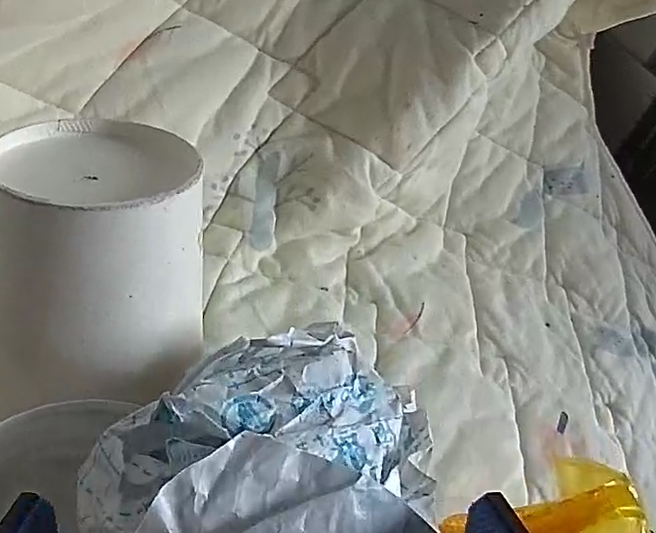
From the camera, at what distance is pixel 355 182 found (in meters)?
0.27

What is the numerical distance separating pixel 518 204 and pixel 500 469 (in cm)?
17.9

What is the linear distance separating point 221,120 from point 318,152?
46 mm

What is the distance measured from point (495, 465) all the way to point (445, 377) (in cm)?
4.4

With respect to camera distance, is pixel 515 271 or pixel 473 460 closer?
pixel 473 460

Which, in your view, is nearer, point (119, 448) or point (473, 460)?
point (119, 448)

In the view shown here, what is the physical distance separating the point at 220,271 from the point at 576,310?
21.9 cm

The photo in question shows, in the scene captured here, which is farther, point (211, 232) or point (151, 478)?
point (211, 232)

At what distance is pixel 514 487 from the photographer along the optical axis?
0.23 m

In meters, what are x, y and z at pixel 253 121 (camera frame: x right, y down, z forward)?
(-0.031, -0.064, 0.259)

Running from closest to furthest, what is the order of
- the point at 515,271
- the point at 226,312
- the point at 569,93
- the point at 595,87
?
the point at 226,312
the point at 515,271
the point at 569,93
the point at 595,87

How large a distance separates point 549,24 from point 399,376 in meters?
0.19

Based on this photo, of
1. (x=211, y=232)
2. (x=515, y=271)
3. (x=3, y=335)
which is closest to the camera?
(x=3, y=335)

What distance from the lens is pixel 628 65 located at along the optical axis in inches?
21.29

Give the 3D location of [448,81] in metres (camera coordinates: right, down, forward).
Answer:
(0.056, -0.085, 0.264)

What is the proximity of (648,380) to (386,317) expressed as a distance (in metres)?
0.19

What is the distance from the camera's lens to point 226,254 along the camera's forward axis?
24.7 centimetres

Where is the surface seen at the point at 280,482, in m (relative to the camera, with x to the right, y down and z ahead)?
(-0.008, 0.037, 0.099)

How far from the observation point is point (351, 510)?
3.99 inches

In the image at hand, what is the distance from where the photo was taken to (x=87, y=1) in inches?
7.93

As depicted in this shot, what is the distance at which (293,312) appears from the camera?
0.803 ft

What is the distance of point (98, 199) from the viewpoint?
0.368 ft

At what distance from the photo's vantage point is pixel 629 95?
0.55 metres
